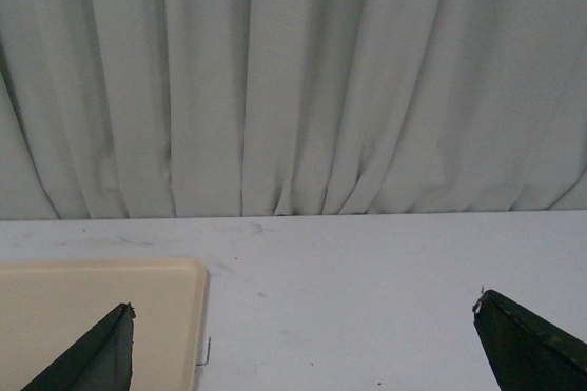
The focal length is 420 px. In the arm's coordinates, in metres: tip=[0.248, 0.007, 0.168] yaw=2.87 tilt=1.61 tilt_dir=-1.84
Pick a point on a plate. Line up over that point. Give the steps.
Plate: pixel (54, 334)
Going straight down, the gripper lands: below the image
Error right in the image ≈ -0.229 m
Error up in the image ≈ 0.259 m
Image right, in the arm's axes = (cos(yaw), sin(yaw)) = (cos(2.87), sin(2.87)) = (-0.963, 0.268)
Image up, in the arm's axes = (-sin(yaw), cos(yaw)) = (-0.268, -0.963)
Move = error right × image right + error up × image up = -0.229 × (-0.963, 0.268) + 0.259 × (-0.268, -0.963) = (0.151, -0.311) m
New position = tip + move = (0.248, 0.007) + (0.151, -0.311) = (0.399, -0.304) m
Length of the move = √(0.151² + (-0.311)²) = 0.346 m
Lined up before the move (within 0.02 m)? 0.346 ≥ 0.02, so no
